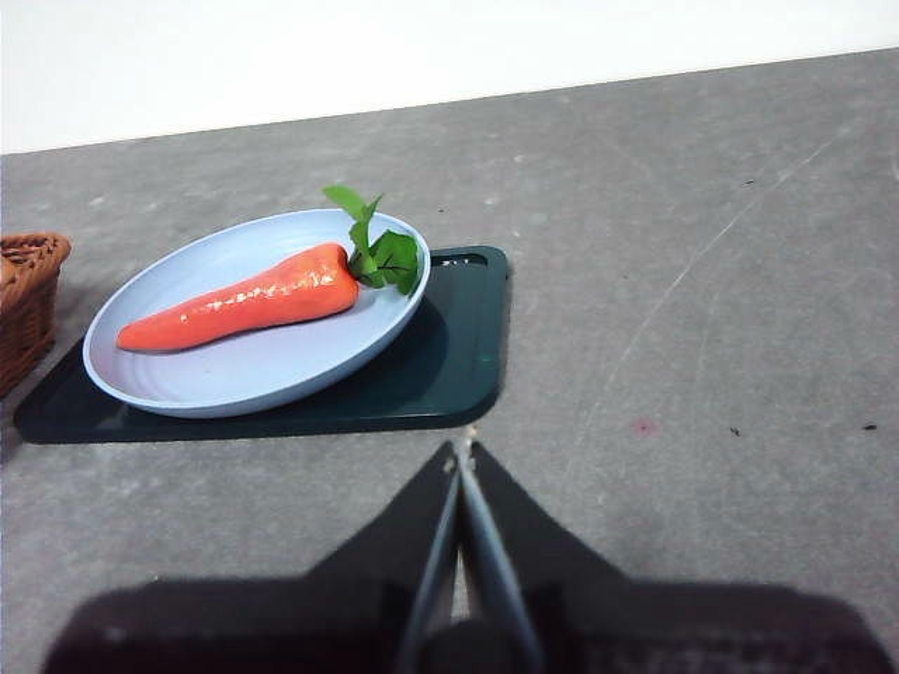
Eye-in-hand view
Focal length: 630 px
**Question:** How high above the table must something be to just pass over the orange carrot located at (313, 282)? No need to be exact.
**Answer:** The top of the orange carrot located at (313, 282) is 44 mm above the table.

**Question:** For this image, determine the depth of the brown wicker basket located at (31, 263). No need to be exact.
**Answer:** Relative to the camera, the brown wicker basket located at (31, 263) sits at a depth of 374 mm.

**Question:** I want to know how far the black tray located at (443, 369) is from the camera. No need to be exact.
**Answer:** The camera sees the black tray located at (443, 369) at a depth of 325 mm.

